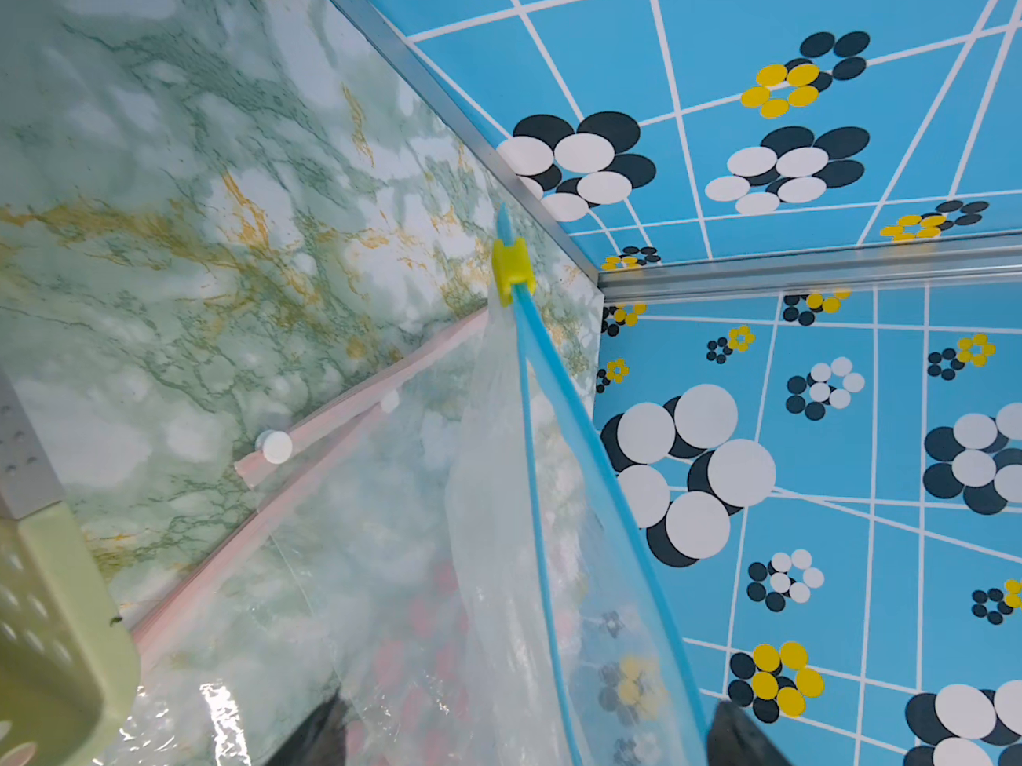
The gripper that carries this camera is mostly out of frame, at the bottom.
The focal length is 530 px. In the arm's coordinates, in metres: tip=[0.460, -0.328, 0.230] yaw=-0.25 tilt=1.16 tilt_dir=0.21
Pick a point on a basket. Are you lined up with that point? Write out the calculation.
Basket: pixel (49, 608)
Going straight down, the gripper lands at: (124, 611)
Gap right in the picture: about -0.013 m
Gap up in the picture: about 0.004 m
Picture right, in the arm's axes = (cos(yaw), sin(yaw)) = (cos(-0.25), sin(-0.25)) = (0.969, -0.247)
Picture up, in the arm's axes = (-sin(yaw), cos(yaw)) = (0.247, 0.969)
Move = gap right * picture right + gap up * picture up = -0.013 * (0.969, -0.247) + 0.004 * (0.247, 0.969) = (-0.012, 0.007) m
New position = tip + move = (0.460, -0.328) + (-0.012, 0.007) = (0.448, -0.321) m
Length of the move = sqrt((-0.012)^2 + 0.007^2) = 0.014 m
Lined up (within 0.02 m)? 0.014 < 0.02, so yes
